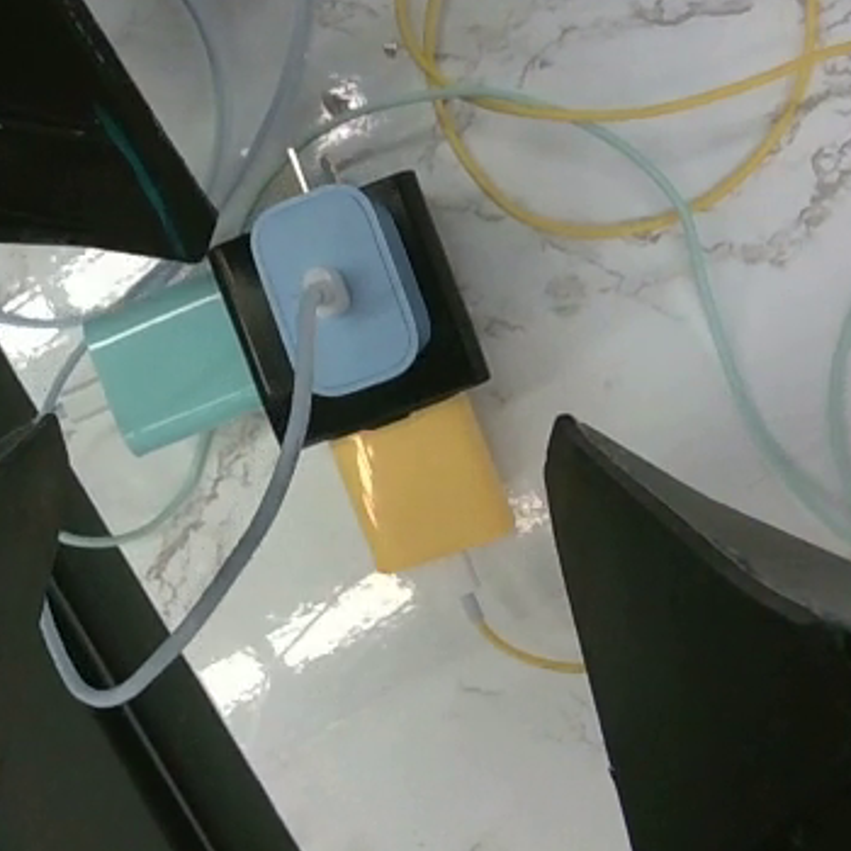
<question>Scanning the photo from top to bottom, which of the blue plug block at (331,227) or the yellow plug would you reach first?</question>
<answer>the blue plug block</answer>
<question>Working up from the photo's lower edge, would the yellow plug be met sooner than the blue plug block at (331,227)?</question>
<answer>yes</answer>
